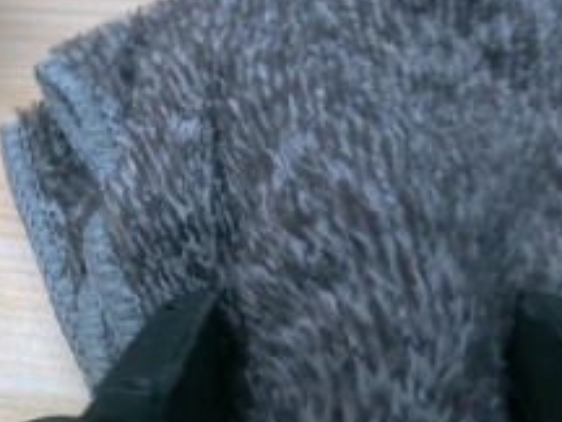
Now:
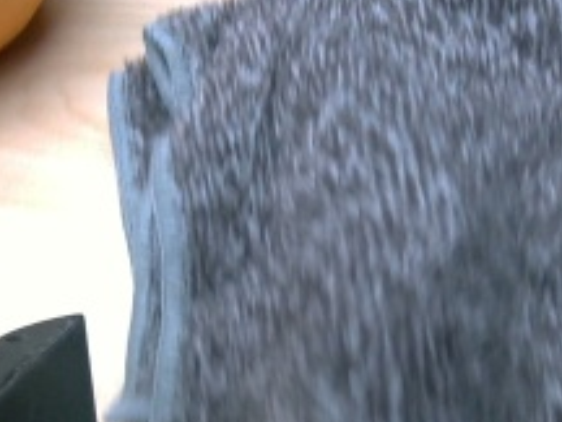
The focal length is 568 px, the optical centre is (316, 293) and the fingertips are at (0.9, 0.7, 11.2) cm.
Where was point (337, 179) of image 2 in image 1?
[305, 264]
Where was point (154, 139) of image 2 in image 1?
[78, 212]
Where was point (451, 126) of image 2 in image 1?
[441, 178]
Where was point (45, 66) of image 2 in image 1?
out of view
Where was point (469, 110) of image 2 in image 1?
[455, 153]
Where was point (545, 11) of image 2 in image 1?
[520, 21]
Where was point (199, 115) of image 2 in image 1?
[133, 187]
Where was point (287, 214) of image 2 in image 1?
[253, 320]
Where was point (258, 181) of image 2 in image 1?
[228, 262]
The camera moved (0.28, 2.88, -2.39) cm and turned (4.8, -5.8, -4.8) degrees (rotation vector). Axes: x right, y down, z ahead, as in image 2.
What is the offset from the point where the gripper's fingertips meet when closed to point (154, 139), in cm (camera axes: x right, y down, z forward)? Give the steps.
In image 1: (78, 212)
Lens distortion: small
With the camera's turn undone = (78, 212) rotated by (-4.8, 5.8, 4.8) degrees = (150, 246)
Parallax in y = 246 - 139 = 107 px
Pixels from centre = 246 - 293 = -47 px
Depth = (focal length * move down - pixels from centre * move ahead) / parallax = (568 * 2.88 - (-47) * (-2.39)) / 107 = (1635.84 - 112.33) / 107 = 1523.51 / 107 = 14.2 cm
Right of the camera = (x - centre x) * depth / focal length = (154 - 316) * 14.2 / 568 = -4.0 cm
Down from the camera = (y - centre y) * depth / focal length = (139 - 293) * 14.2 / 568 = -3.8 cm
Offset = (right, down, depth) - fingertips = (-4.0, -3.8, 14.2) - (0.9, 0.7, 11.2) = (-4.9, -4.5, 3.0) cm
Is that point where the fingertips would close? no
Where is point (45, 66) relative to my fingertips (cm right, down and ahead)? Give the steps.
In image 1: out of view, so can't triangulate
Depth ≈ 19.1 cm
Right of the camera = (x - centre x) * depth / focal length = (45 - 316) * 19.1 / 568 = -9.1 cm
Down from the camera = (y - centre y) * depth / focal length = (66 - 293) * 19.1 / 568 = -7.6 cm
Offset = (right, down, depth) - fingertips = (-9.1, -7.6, 19.1) - (0.9, 0.7, 11.2) = (-10.0, -8.3, 7.9) cm
Is that point where the fingertips would close? no
